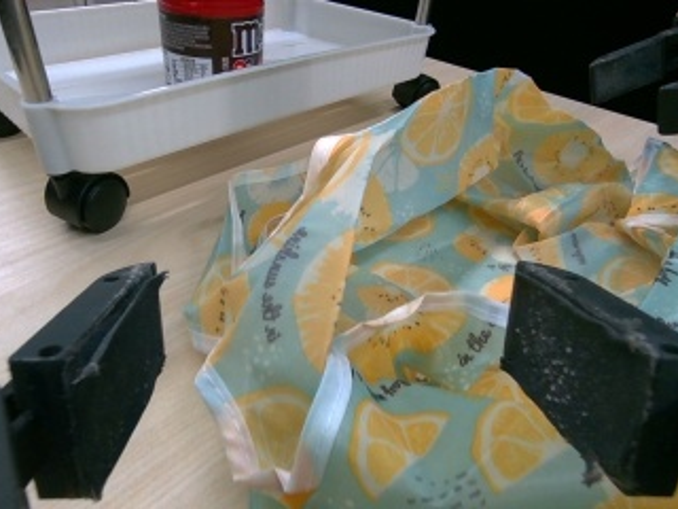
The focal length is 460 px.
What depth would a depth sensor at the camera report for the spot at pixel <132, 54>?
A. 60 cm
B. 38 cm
B
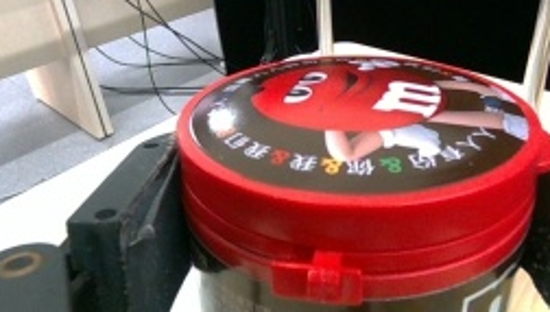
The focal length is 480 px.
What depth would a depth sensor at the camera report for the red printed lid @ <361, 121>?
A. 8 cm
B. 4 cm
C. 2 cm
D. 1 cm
A
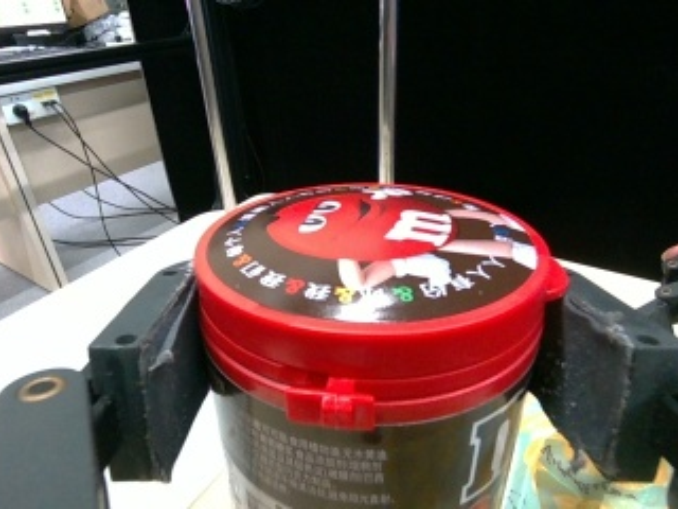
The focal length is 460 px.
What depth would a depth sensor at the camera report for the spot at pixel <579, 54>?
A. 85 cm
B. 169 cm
A
